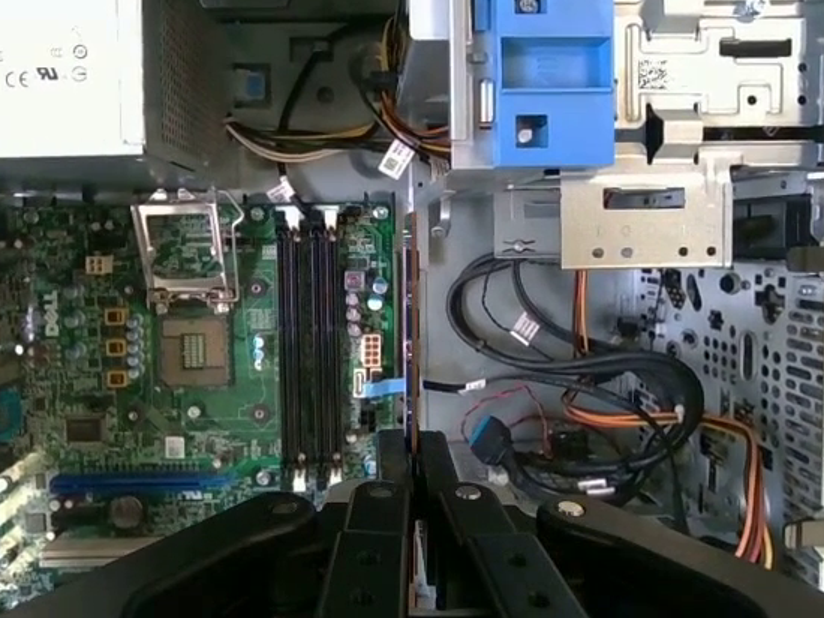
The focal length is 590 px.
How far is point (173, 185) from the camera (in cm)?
30.8
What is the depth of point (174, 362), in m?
0.35
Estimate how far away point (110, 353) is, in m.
0.34
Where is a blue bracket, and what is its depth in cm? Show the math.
Pixel: (544, 3)
Edge pixels: (487, 40), (612, 39)
Size in the image = √((612 − 487)² + (40 − 39)²) = 125 px
Physical size ≈ 4.1 cm
Depth = focal length × physical size ÷ size in the image = 590 × 4.1 ÷ 125 = 19.4 cm
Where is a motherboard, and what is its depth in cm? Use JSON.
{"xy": [146, 416], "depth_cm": 35.2}
